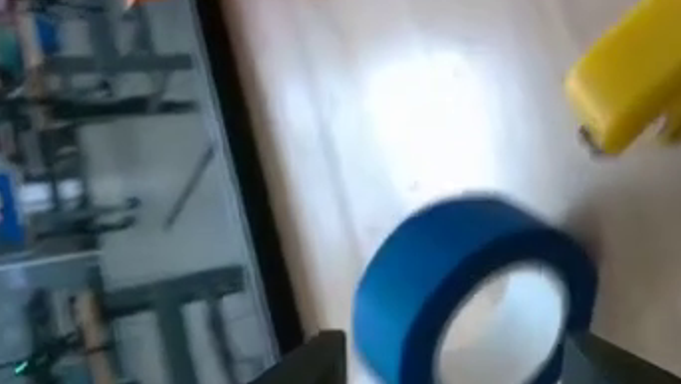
1. Which is the more faraway one, the surface at (76, 130) or the surface at (122, 359)?
the surface at (76, 130)
2. Which is the more faraway one, the surface at (182, 172) or the surface at (417, 277)?
the surface at (182, 172)
3. Which is the more faraway one, the surface at (186, 303) or the surface at (622, 263)?
the surface at (186, 303)
4. What is the distance between the camera and the surface at (249, 211) (meters)? No need to be exact.
0.4m
